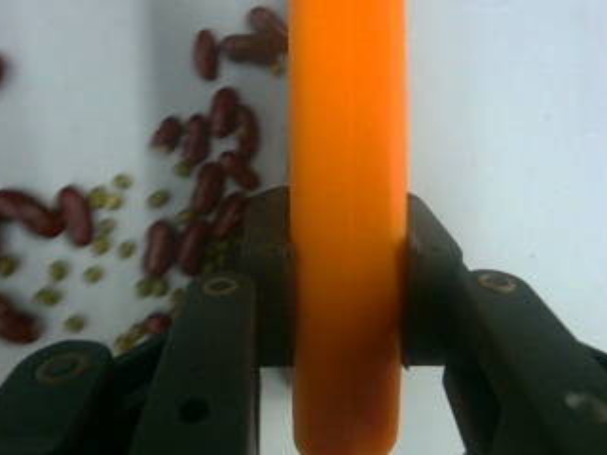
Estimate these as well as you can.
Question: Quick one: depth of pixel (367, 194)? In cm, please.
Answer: Roughly 6.5 cm.

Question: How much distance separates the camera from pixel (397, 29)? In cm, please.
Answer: Roughly 6.7 cm.

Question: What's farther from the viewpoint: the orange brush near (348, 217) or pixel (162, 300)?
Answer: Pixel (162, 300).

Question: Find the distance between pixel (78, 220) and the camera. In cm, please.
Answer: Roughly 10.8 cm.

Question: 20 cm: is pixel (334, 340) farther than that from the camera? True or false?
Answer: False.

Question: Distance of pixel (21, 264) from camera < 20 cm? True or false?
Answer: True.

